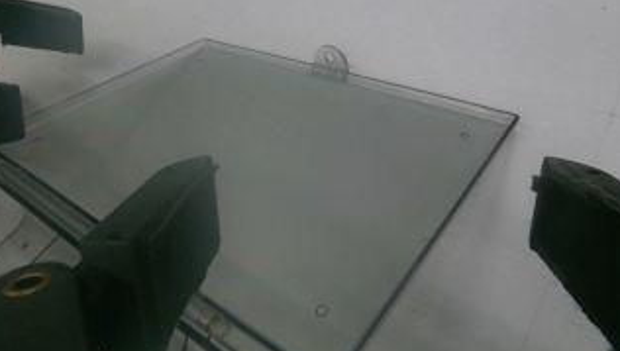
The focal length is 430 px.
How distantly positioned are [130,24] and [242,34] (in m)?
0.096

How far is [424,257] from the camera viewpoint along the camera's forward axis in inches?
5.51

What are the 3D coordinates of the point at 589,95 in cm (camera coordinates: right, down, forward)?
(10.9, -3.1, 15.8)

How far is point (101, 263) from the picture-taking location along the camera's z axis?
6.6 cm

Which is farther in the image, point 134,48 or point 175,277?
point 134,48

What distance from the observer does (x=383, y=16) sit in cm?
22.4

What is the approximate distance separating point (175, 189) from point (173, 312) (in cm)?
2.3

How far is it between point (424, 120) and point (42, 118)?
220 millimetres

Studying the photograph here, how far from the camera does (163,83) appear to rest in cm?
24.5

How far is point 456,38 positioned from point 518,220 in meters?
0.101

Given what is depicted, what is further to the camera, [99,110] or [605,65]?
[99,110]

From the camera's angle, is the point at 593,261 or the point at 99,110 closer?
the point at 593,261

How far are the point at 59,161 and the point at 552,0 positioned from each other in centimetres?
25.9

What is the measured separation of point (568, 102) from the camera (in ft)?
0.521

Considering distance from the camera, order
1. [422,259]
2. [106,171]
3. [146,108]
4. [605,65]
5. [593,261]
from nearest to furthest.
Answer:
[593,261]
[422,259]
[605,65]
[106,171]
[146,108]

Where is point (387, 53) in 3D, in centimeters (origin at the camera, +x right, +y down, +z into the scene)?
(3.8, -6.0, 20.5)

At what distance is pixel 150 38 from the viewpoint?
279 millimetres

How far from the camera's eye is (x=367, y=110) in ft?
0.614

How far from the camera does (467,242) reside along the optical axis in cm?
13.9

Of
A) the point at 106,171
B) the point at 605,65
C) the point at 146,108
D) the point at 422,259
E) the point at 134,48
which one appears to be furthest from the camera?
the point at 134,48

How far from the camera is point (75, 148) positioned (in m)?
0.232

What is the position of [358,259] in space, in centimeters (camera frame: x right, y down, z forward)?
(1.7, 2.9, 14.6)

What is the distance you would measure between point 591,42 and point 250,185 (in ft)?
0.520
